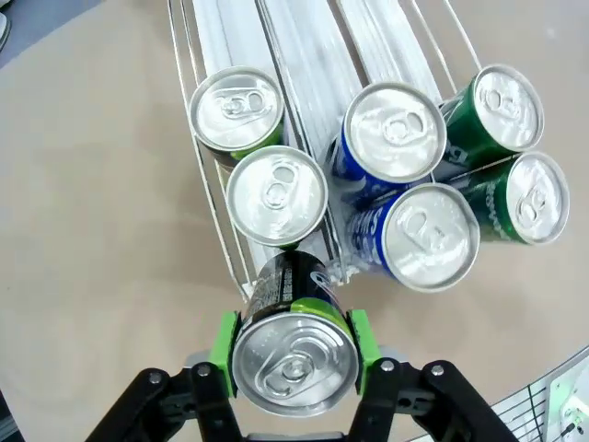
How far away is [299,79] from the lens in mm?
289

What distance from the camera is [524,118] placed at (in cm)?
15.3

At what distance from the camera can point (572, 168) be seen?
0.948ft

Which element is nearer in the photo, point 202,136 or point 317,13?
point 202,136

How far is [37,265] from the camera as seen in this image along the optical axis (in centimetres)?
29.7

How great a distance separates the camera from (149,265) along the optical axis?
0.29 m

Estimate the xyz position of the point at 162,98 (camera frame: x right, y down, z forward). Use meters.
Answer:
(-0.134, -0.124, 0.297)

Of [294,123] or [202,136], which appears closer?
[202,136]

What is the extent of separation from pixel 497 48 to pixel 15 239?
613 millimetres

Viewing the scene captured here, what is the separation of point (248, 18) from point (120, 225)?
244 millimetres

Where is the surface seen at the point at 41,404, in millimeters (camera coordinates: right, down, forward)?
(-335, 239, 294)

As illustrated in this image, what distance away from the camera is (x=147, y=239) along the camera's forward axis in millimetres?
296

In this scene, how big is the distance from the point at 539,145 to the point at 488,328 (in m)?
0.21

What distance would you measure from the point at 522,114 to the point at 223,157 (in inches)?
7.05

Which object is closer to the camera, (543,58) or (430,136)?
(430,136)

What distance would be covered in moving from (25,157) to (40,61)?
0.434 feet

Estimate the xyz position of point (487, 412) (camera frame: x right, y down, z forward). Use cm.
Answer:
(5.6, 5.6, 7.5)

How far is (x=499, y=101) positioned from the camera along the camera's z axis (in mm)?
153

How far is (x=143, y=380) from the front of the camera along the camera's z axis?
0.09 meters

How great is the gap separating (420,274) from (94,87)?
36.5cm

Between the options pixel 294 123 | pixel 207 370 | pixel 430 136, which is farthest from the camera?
pixel 294 123

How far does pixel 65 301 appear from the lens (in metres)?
0.30

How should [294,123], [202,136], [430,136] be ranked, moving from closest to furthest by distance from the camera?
[430,136], [202,136], [294,123]
